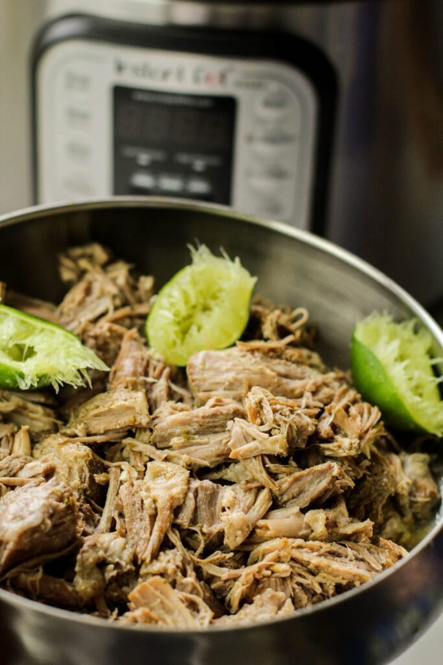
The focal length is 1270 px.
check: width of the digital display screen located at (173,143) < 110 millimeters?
yes
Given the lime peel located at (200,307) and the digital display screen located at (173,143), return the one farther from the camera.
digital display screen
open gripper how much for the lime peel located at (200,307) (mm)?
50
